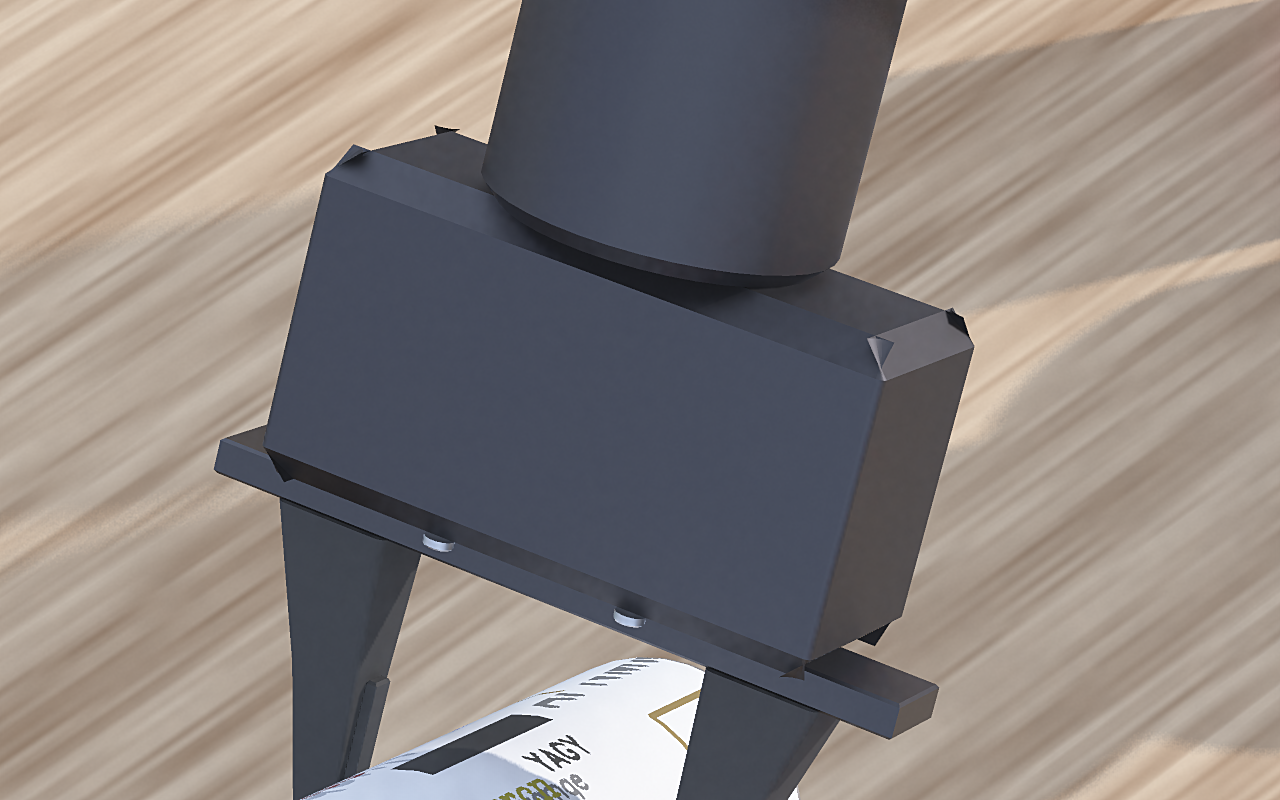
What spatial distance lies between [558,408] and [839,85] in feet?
0.217

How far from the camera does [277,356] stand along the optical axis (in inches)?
45.07

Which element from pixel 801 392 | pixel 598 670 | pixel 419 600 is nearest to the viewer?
pixel 801 392

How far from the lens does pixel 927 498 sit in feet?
2.761

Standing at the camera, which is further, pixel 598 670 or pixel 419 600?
pixel 419 600

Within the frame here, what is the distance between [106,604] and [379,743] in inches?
2.54

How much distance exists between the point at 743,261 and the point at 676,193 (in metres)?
0.015

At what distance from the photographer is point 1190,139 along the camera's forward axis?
1.176 meters

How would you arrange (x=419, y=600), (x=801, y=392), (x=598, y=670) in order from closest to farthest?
(x=801, y=392) < (x=598, y=670) < (x=419, y=600)

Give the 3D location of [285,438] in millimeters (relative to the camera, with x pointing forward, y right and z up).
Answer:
(852, -55, -6)

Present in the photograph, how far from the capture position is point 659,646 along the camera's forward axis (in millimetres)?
841

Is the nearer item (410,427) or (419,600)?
(410,427)

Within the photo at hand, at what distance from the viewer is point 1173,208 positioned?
1.167m

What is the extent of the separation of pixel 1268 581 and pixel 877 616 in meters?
0.294

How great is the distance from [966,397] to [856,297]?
314 mm

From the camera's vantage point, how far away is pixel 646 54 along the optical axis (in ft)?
2.637

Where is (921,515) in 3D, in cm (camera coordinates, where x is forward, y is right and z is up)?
(84.2, 4.3, -1.8)

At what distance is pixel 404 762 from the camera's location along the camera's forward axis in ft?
2.786

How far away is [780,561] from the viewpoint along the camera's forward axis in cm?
81.8

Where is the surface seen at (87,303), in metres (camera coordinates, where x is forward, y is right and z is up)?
(1.151, -0.116, 0.020)

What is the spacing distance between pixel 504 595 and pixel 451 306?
285mm

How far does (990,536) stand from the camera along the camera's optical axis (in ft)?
3.686
